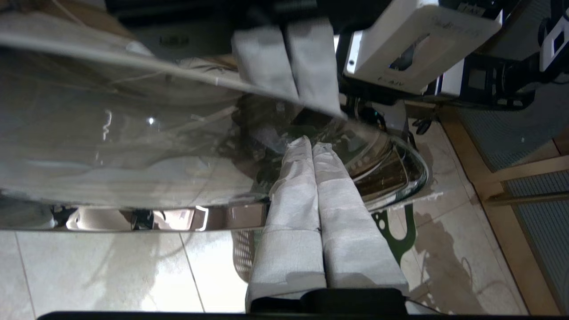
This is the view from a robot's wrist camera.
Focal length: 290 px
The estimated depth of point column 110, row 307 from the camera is 70.4cm.
